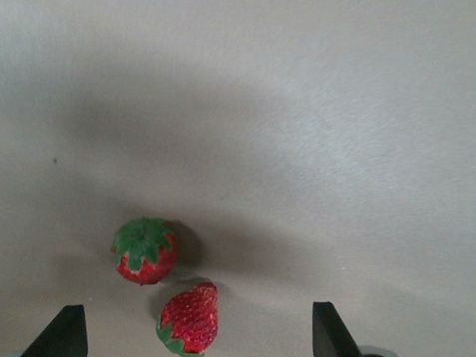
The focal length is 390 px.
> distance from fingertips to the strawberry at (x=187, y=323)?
~24 mm
